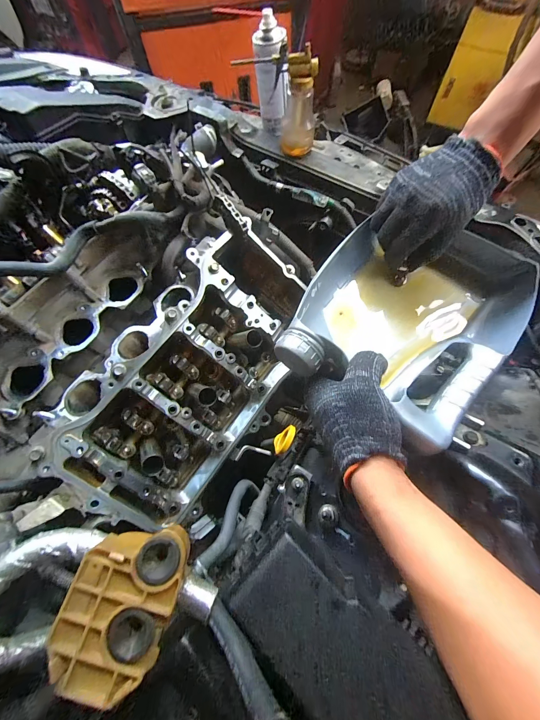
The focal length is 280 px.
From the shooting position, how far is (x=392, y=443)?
229mm

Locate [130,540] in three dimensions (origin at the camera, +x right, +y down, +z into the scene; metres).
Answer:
(-0.097, 0.126, 0.194)

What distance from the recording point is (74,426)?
1.155ft

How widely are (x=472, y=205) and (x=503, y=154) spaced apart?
0.050 meters

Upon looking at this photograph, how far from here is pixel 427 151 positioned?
1.626m

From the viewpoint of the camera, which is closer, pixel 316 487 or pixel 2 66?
pixel 316 487

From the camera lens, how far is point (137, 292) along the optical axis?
0.500m

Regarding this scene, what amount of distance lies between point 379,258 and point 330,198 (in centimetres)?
25.6

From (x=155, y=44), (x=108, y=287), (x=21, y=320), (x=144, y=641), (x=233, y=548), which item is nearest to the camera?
(x=144, y=641)

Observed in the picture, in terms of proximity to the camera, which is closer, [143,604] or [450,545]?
[143,604]

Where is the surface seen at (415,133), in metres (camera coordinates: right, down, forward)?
(0.875, -1.366, 1.678)

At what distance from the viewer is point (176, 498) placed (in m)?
0.400

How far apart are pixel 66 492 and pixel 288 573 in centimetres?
30.6

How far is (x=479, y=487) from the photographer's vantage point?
266mm

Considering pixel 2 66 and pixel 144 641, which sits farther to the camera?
pixel 2 66

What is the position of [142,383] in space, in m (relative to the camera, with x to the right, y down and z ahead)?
(-0.176, 0.033, 0.386)

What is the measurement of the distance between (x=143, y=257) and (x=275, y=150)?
373 millimetres

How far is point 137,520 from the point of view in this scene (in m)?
0.366

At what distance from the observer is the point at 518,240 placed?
0.475 m

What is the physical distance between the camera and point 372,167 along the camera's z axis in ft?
1.984

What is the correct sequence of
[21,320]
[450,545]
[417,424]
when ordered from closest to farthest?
[450,545]
[417,424]
[21,320]

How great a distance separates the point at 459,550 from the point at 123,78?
1.125 m

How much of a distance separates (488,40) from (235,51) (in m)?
1.221
